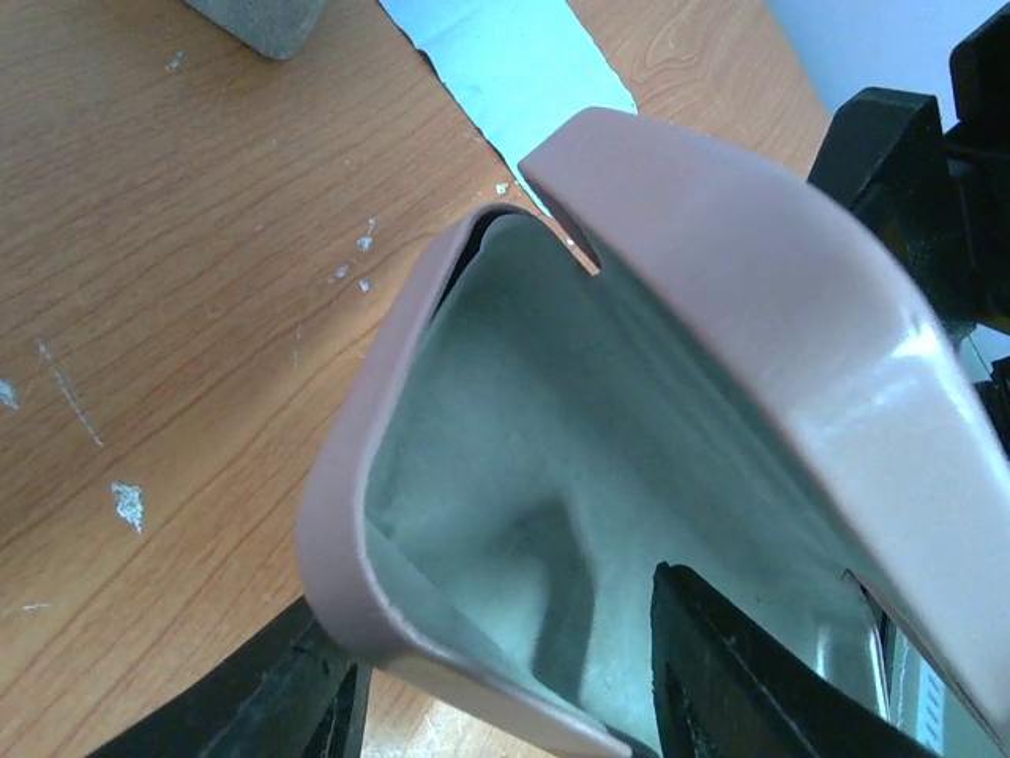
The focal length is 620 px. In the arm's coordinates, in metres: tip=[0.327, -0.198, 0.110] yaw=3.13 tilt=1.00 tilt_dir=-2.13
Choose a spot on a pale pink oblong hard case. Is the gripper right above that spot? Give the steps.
Pale pink oblong hard case: at (774, 280)
Going straight down, the gripper lands at: (276, 611)
Gap right in the image ≈ -0.014 m, after correcting for the viewing angle (in raw pixels, the point is right of the landing spot)
Gap up in the image ≈ 0.027 m
Image right, in the arm's axes = (cos(yaw), sin(yaw)) = (cos(3.13), sin(3.13)) = (-1.000, 0.012)
Image up, in the arm's axes = (-sin(yaw), cos(yaw)) = (-0.012, -1.000)
Move = gap right × image right + gap up × image up = -0.014 × (-1.000, 0.012) + 0.027 × (-0.012, -1.000) = (0.014, -0.027) m
Goal = tip + move = (0.327, -0.198) + (0.014, -0.027) = (0.341, -0.225) m
Length of the move = √(0.014² + (-0.027)²) = 0.030 m
Lined up (within 0.02 m)? 0.030 ≥ 0.02, so no
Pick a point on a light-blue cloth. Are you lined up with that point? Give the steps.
Light-blue cloth: at (516, 62)
Going straight down, the gripper lands at: (276, 611)
Gap right in the image ≈ 0.085 m
Gap up in the image ≈ 0.259 m
Image right, in the arm's axes = (cos(yaw), sin(yaw)) = (cos(3.13), sin(3.13)) = (-1.000, 0.012)
Image up, in the arm's axes = (-sin(yaw), cos(yaw)) = (-0.012, -1.000)
Move = gap right × image right + gap up × image up = 0.085 × (-1.000, 0.012) + 0.259 × (-0.012, -1.000) = (-0.088, -0.258) m
Goal = tip + move = (0.327, -0.198) + (-0.088, -0.258) = (0.239, -0.456) m
Length of the move = √((-0.088)² + (-0.258)²) = 0.273 m
Lined up (within 0.02 m)? 0.273 ≥ 0.02, so no
